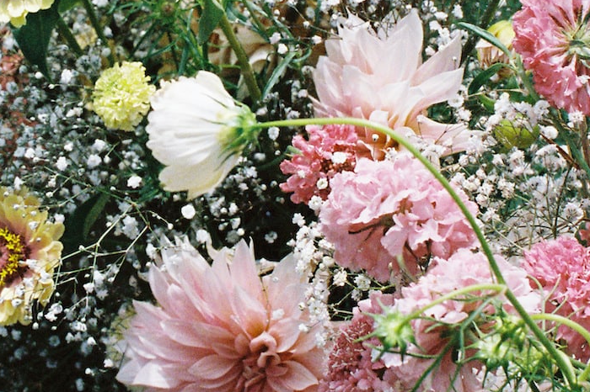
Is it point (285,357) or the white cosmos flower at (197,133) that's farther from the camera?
Point (285,357).
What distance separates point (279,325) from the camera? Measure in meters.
1.118 m.
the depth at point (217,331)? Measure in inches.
Close to 44.1 in.
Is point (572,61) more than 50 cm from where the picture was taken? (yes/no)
Yes
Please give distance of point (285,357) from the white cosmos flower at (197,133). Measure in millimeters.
Close to 224 mm.
